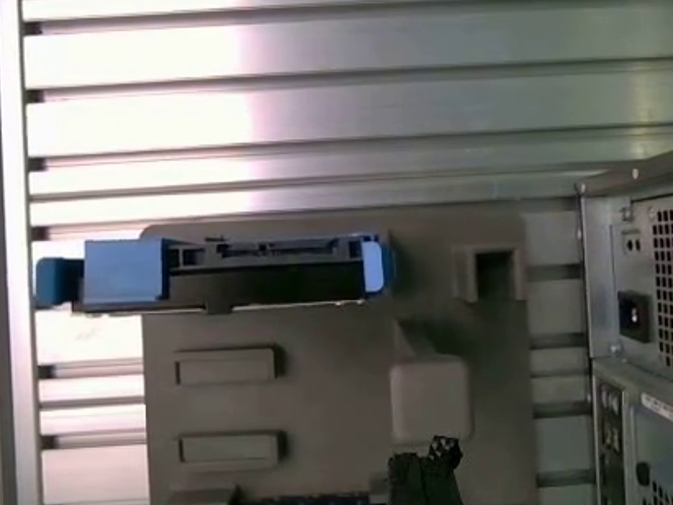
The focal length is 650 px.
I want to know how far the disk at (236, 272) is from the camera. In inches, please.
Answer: Approx. 9 inches.
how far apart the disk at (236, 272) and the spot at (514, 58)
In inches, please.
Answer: Approx. 9 inches.
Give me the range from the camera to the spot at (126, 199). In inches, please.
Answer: Approx. 15 inches.
